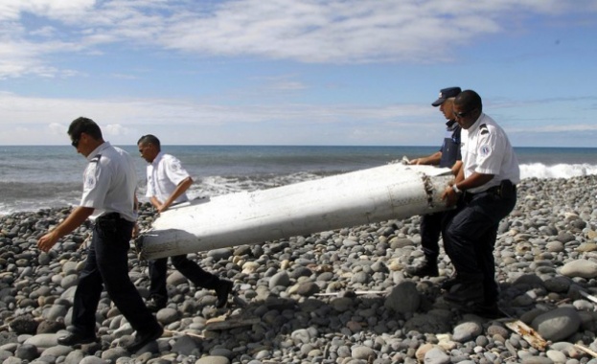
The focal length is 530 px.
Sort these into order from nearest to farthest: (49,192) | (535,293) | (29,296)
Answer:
1. (535,293)
2. (29,296)
3. (49,192)

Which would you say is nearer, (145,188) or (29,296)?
(29,296)

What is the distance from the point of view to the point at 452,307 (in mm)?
4652

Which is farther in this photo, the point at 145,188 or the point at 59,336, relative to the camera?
the point at 145,188

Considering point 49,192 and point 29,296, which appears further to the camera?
point 49,192

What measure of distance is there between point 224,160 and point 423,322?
3912 centimetres

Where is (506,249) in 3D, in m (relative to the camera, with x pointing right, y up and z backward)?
(2.64, -0.86, -6.73)

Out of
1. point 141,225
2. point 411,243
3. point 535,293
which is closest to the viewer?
point 535,293

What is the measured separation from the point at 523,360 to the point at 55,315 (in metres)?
4.40

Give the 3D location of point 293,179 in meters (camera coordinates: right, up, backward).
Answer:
(-0.24, 0.12, -26.88)

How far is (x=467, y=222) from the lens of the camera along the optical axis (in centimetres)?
425

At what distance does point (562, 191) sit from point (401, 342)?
49.0 feet

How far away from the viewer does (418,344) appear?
4152 millimetres

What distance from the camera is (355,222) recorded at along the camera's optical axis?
4719 millimetres

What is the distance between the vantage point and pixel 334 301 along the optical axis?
5145mm

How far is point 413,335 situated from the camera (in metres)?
4.32

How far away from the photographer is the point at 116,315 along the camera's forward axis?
5383 mm

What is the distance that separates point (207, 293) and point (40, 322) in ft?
5.41

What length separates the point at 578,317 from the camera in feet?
13.7

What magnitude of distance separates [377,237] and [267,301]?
11.6ft

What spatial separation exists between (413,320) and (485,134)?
167 centimetres

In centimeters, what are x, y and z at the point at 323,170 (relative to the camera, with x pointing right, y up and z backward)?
(156, 69, -3328)

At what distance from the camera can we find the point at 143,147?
5348 mm
